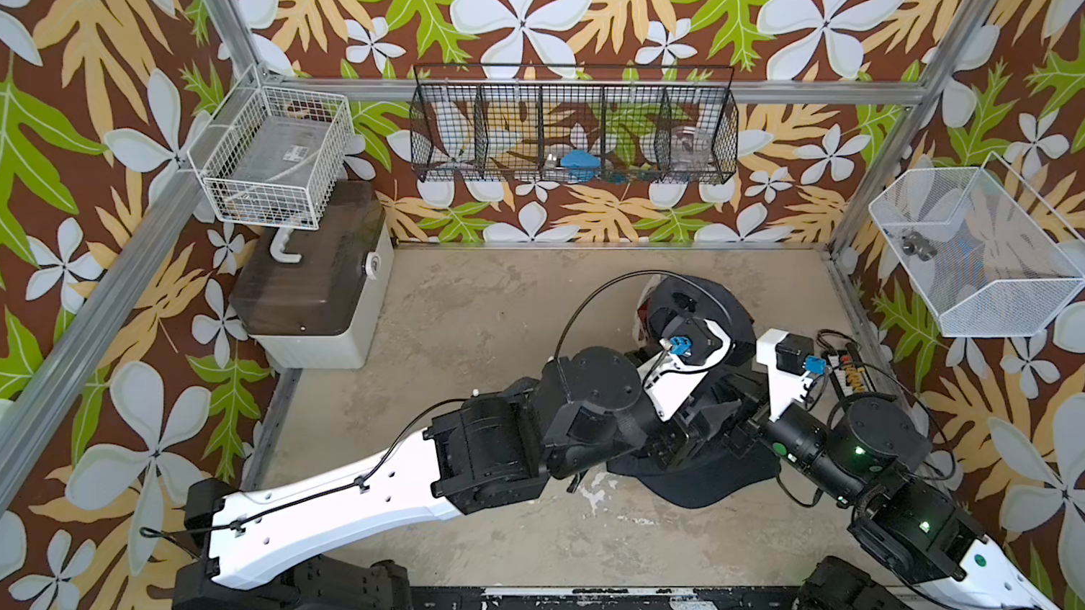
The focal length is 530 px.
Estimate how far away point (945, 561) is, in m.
0.47
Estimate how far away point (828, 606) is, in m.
0.65
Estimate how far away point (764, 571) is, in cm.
80.5
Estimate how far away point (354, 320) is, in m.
0.94
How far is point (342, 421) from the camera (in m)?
0.96
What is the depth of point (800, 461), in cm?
54.6
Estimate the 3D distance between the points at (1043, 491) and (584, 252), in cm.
87.2
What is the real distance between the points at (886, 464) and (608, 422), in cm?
27.2
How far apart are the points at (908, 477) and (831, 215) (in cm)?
88.6
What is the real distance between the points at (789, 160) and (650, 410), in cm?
83.8
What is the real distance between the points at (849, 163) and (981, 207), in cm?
29.8
